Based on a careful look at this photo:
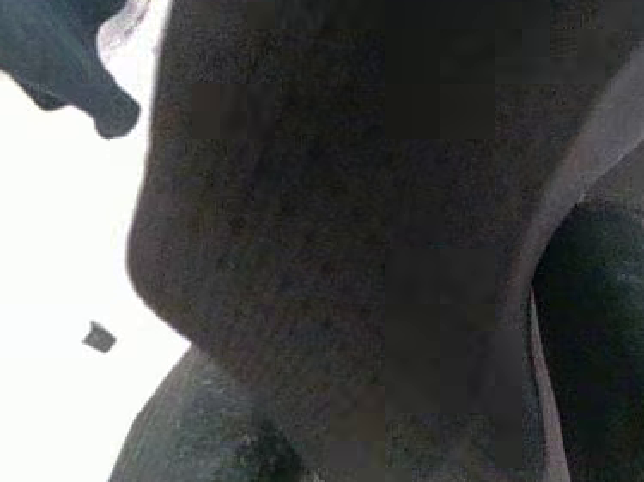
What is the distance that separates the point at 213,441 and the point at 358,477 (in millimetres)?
17

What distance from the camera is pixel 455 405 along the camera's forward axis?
0.07 metres

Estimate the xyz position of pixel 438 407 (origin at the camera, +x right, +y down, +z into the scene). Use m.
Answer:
(0.011, 0.016, 0.067)

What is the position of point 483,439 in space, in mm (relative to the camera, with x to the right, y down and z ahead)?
(17, 21, 72)

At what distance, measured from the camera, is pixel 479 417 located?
2.73 inches

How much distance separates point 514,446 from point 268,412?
1.15 inches

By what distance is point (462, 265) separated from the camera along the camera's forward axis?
6.1 cm

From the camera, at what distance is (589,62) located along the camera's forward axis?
5.9cm

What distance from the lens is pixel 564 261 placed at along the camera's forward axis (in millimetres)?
76

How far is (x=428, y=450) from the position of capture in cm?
6.9

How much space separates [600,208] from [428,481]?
38 millimetres

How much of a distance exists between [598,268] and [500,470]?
25mm

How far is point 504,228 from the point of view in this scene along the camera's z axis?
0.198 ft

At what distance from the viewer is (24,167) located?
36.45 inches

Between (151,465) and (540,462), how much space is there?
0.05m

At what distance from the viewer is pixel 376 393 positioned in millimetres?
65

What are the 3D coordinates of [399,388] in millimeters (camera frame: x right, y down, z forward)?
(7, 14, 64)

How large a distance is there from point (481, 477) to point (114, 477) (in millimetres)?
38
